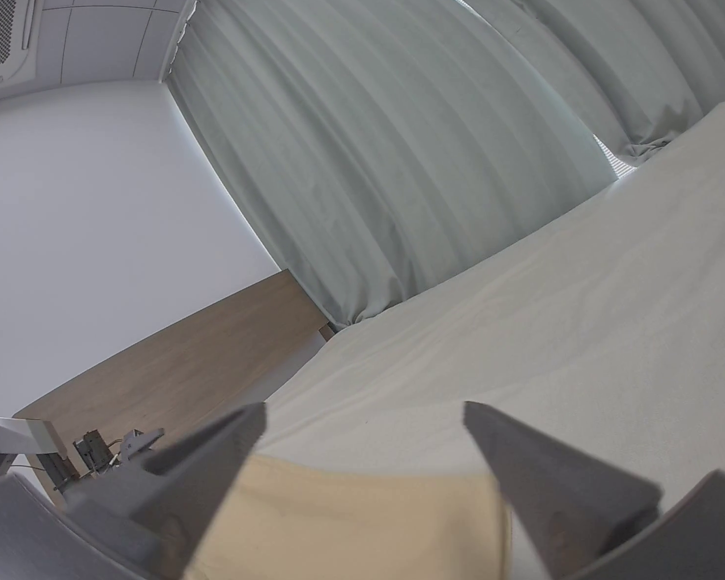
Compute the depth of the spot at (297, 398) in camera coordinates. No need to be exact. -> The depth is 0.74 m.
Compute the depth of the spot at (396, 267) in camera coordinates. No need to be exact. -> The depth is 1.10 m.
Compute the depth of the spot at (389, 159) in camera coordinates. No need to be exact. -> The depth is 0.91 m.
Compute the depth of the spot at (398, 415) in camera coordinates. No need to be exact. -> The depth is 0.36 m.
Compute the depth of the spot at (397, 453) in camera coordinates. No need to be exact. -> The depth is 0.28 m.
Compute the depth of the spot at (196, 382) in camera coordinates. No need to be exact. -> The depth is 0.88 m.
